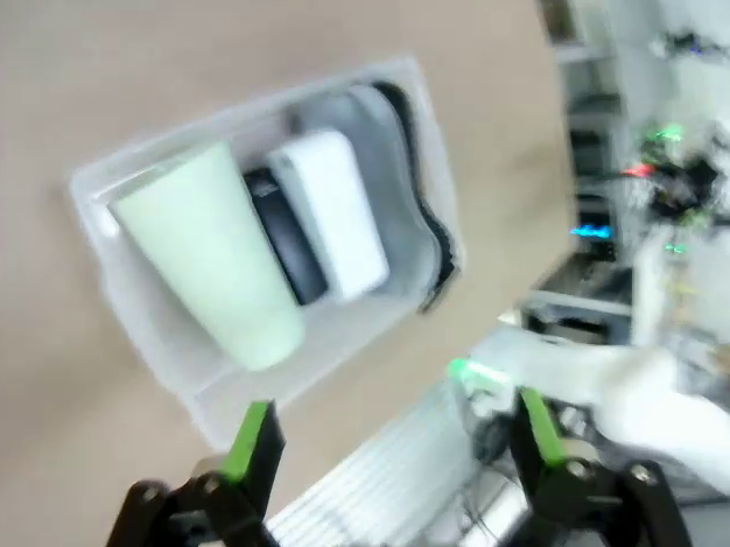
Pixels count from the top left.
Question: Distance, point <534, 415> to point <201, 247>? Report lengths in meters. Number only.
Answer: 0.205

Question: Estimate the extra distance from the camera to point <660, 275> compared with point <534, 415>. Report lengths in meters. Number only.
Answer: 1.725

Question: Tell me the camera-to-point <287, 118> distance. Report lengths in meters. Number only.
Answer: 0.351

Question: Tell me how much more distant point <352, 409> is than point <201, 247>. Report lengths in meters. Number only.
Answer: 0.212

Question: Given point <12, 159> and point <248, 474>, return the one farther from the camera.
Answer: point <12, 159>

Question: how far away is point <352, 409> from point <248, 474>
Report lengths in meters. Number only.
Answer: 0.369

